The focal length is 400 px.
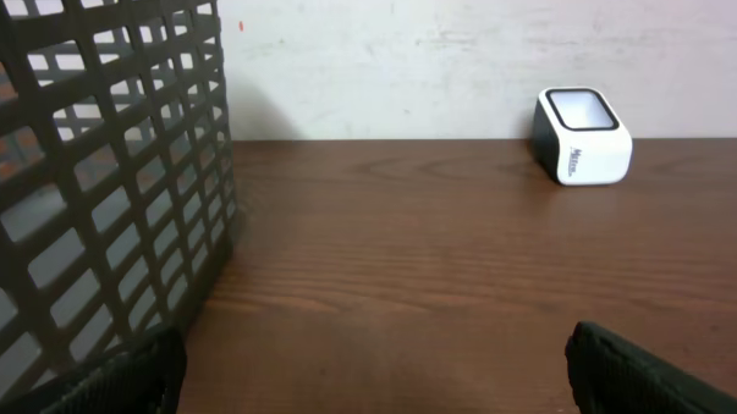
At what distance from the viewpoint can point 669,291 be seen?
0.33 metres

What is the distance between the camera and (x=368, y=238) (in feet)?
1.33

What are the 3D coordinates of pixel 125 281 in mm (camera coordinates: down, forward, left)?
(41, 217, 132)

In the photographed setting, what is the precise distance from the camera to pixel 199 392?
26.9 centimetres

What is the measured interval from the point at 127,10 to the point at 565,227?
407 millimetres

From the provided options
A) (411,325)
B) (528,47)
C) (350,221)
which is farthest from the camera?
(528,47)

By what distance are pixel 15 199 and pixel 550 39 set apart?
58.2 centimetres

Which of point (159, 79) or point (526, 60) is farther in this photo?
point (526, 60)

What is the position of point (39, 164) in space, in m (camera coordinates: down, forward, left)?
(-0.017, 0.153, 0.127)

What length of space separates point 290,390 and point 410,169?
336 mm

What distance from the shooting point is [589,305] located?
0.32 m

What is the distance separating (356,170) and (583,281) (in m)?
0.30

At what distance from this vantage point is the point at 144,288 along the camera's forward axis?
0.760 ft

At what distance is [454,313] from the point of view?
32.0cm

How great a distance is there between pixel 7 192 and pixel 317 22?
0.47 m

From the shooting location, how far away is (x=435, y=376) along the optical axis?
0.894ft

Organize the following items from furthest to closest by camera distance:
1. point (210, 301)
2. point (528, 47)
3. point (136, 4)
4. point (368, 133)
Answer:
point (368, 133)
point (528, 47)
point (210, 301)
point (136, 4)

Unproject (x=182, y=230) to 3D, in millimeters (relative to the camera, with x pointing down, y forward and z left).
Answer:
(16, 272, 127)

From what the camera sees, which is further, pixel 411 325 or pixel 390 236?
pixel 390 236

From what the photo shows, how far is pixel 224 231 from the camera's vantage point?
35.4 cm

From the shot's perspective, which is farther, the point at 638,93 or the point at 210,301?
the point at 638,93

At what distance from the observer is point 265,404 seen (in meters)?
0.26

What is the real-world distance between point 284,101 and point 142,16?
38.9 cm
